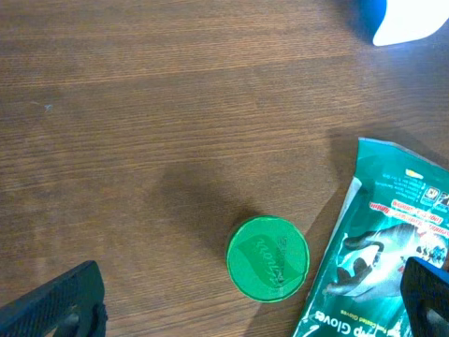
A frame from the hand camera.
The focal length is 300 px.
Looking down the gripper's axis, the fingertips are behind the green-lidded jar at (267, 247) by 0.120 m.
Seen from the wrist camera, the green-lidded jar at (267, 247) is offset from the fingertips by 0.011 m to the right.
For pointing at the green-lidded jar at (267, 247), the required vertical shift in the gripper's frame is down.
